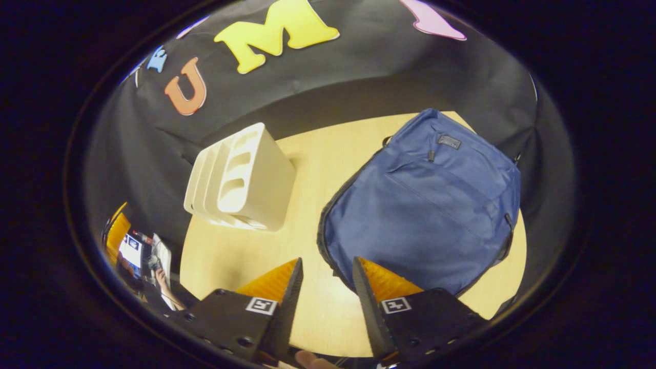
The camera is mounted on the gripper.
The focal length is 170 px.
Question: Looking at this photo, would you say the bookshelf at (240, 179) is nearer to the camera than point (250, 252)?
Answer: yes

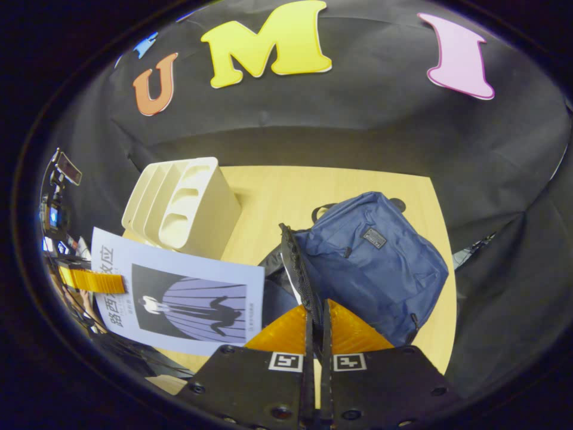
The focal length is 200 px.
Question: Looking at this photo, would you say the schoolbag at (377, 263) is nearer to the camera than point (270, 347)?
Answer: no

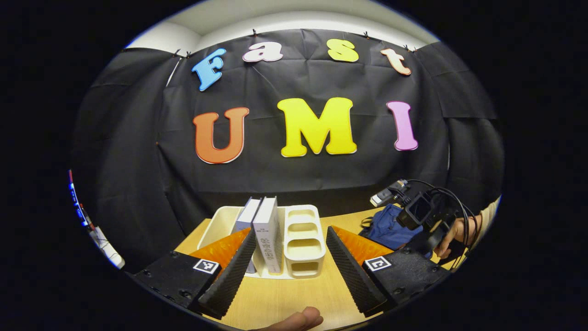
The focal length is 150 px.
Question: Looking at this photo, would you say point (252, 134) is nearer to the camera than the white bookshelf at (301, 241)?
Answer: no

